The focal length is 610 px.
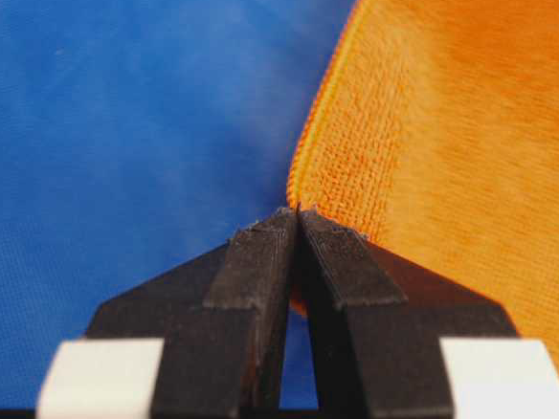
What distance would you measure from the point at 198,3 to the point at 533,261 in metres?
0.15

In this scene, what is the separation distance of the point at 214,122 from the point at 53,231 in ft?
0.22

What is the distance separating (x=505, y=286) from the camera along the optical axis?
191mm

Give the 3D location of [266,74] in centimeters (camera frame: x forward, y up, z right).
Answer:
(22.3, 5.0, -0.5)

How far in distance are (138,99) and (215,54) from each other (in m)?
0.03

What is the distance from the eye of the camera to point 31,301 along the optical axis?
200 mm

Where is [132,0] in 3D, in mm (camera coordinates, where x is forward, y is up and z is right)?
(231, 80, -56)

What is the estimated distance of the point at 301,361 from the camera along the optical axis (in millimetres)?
196

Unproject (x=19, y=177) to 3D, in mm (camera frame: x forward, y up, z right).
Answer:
(212, 11, -91)

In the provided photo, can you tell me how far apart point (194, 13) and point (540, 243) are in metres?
0.15

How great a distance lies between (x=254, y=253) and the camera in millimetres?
106

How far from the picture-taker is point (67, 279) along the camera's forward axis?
0.20 metres

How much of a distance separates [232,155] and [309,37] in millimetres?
54

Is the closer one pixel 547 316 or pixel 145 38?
pixel 547 316

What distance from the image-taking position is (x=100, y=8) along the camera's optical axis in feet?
0.76

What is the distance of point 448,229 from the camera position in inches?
7.66

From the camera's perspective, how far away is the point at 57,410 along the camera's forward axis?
6.3 cm

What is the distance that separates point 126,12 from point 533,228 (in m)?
0.17

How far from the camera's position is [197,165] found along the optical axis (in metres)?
0.21

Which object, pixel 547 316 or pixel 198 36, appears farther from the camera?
pixel 198 36
